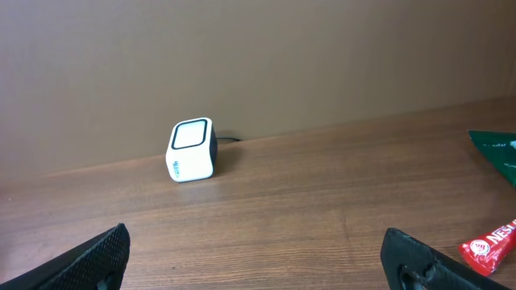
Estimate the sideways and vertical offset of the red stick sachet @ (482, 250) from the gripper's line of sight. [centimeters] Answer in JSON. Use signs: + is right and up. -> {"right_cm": 22.5, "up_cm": -13.3}
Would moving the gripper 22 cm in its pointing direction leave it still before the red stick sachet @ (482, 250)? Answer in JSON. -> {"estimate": false}
